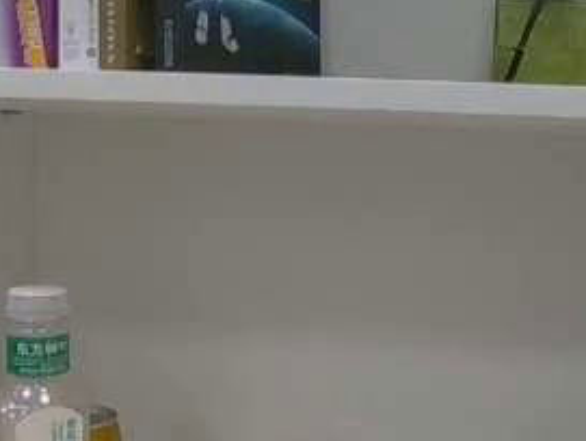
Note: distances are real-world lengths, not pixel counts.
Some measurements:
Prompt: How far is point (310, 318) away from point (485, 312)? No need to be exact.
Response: 0.15 meters.

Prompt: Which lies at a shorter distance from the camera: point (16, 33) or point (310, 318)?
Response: Point (16, 33).

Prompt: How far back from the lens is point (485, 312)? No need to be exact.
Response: 0.73 meters.

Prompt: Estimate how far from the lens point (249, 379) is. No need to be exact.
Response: 0.77 meters.

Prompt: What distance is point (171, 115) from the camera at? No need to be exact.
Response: 0.70 meters.

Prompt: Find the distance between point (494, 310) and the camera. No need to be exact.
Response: 0.73 meters.

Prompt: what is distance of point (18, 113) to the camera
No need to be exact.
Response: 0.75 meters.

